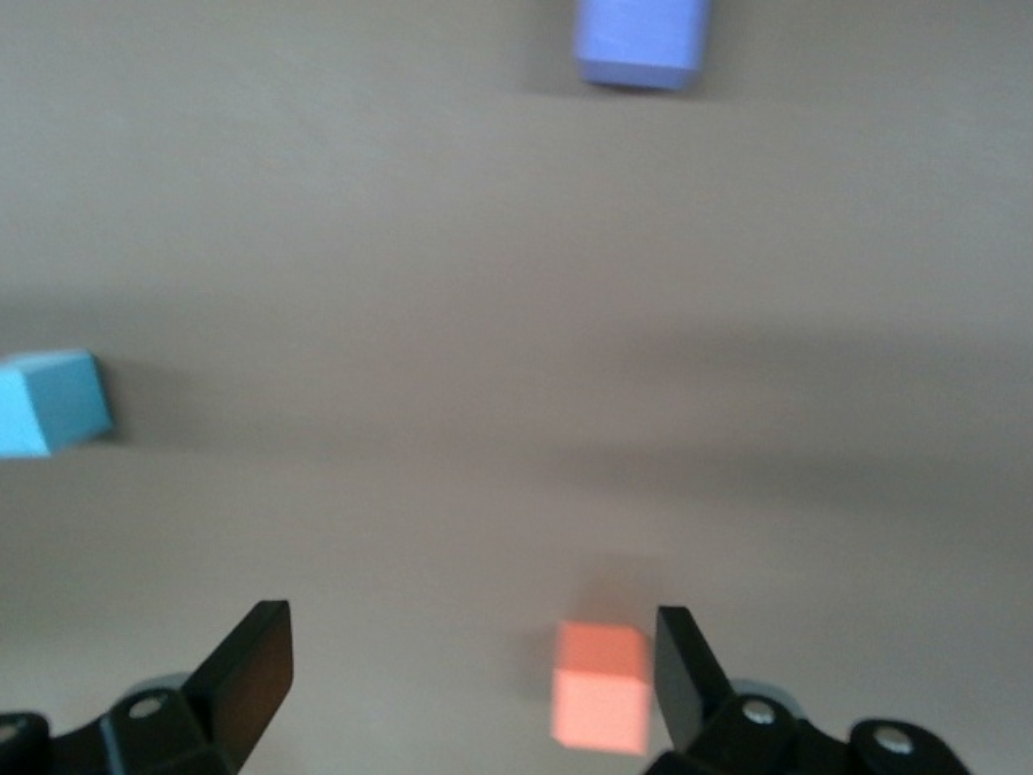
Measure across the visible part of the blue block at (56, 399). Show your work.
Actual span ≈ 7.2 cm
Opposite edges: (56, 352), (56, 451)
Span in the image = 451 - 352 = 99 px
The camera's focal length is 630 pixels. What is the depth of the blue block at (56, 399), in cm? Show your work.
Depth = focal length · actual span / span in the image = 630 · 7.2 / 99 = 45.8 cm
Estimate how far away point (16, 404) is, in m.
0.42
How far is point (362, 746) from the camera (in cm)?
54.7
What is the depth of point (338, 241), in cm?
42.1
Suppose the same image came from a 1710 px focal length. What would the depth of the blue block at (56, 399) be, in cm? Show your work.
Depth = focal length · actual span / span in the image = 1710 · 7.2 / 99 = 124.4 cm
